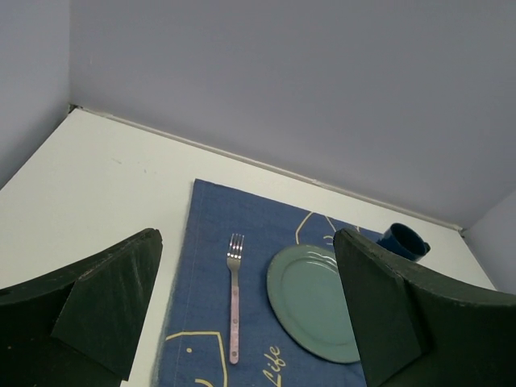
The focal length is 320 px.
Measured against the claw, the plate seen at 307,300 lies right.
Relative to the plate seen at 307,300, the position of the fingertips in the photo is higher.
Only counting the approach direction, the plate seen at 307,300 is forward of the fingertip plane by 5in.
